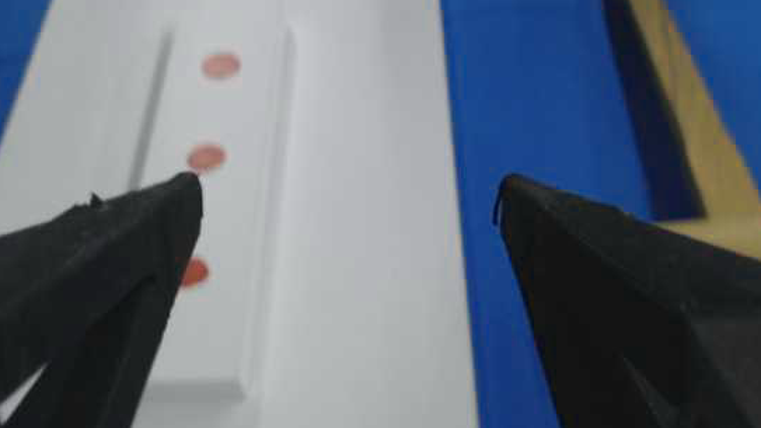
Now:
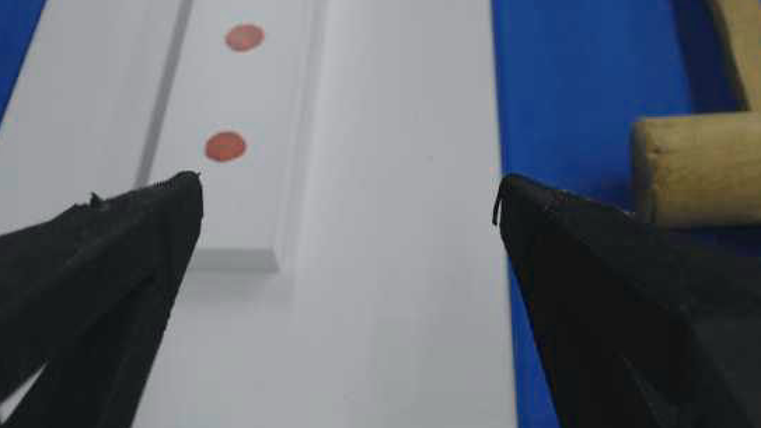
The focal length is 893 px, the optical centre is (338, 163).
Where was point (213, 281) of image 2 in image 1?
[179, 411]
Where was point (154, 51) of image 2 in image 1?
[118, 170]
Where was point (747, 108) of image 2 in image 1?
[704, 211]
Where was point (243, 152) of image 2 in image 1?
[206, 277]
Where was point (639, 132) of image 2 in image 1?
hidden
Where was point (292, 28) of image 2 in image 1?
[253, 146]
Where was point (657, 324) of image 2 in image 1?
on the gripper
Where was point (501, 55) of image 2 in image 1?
[461, 163]
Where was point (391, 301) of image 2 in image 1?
[359, 425]
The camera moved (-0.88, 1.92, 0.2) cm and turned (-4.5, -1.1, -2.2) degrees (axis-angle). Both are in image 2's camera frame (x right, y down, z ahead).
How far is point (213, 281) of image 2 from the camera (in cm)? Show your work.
Same point in image 1: (179, 411)
Lens distortion: small
With the camera's turn undone = (179, 411) rotated by (4.5, 1.1, 2.2) degrees = (191, 330)
Shift in y = 330 - 281 = 49 px
Pixels from centre = 330 - 163 = 167 px
Depth = (focal length · move down - pixels from centre · move ahead) / shift = (893 · 1.92 - 167 · 0.2) / 49 = (1714.56 - 33.4) / 49 = 1681.16 / 49 = 34.3 cm
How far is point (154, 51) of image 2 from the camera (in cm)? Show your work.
Same point in image 1: (118, 170)
Lens distortion: small
With the camera's turn undone = (118, 170) rotated by (4.5, 1.1, 2.2) degrees = (137, 92)
Shift in y = 92 - 51 = 41 px
Pixels from centre = 92 - 163 = -71 px
Depth = (focal length · move down - pixels from centre · move ahead) / shift = (893 · 1.92 - (-71) · 0.2) / 41 = (1714.56 - (-14.2)) / 41 = 1728.76 / 41 = 42.2 cm
